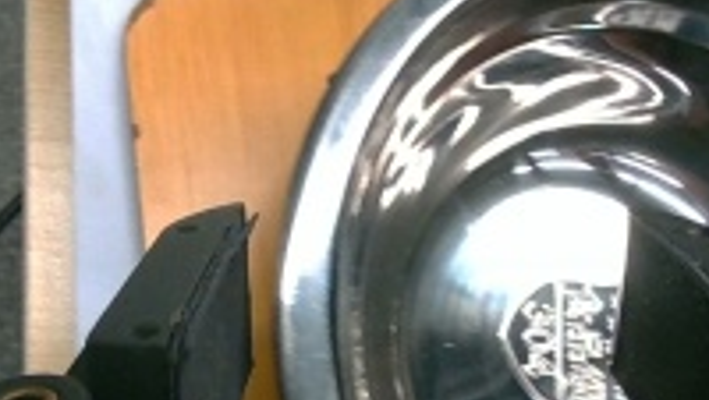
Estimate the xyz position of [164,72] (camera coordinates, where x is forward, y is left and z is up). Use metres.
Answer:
(0.150, 0.037, 0.025)

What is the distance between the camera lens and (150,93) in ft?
0.487

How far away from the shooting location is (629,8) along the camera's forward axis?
13.8 cm

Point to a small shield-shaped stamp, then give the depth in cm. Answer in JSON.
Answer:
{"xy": [565, 330], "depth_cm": 15.3}

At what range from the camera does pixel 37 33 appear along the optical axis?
170mm

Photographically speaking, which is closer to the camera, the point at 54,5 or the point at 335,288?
the point at 335,288

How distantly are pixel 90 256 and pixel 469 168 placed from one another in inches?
2.88

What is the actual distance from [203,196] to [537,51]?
0.220ft

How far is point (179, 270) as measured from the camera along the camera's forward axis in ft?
0.273

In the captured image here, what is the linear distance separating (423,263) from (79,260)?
6.4cm

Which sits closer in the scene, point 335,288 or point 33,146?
point 335,288

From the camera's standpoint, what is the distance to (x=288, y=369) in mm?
95

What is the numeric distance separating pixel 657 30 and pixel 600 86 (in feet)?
0.048

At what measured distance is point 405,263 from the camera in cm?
14.3

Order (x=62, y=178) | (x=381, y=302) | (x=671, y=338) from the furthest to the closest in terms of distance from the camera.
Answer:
(x=62, y=178)
(x=381, y=302)
(x=671, y=338)

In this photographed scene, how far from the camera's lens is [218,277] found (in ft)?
0.277

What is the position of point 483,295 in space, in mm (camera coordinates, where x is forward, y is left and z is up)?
(151, -26, -19)

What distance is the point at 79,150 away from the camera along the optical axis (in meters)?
0.147
